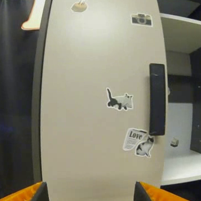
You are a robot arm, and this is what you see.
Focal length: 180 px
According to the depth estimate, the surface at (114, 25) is 34.6cm from the camera.
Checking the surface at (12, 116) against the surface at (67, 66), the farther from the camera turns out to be the surface at (12, 116).
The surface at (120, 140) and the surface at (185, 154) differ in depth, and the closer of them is the surface at (120, 140).
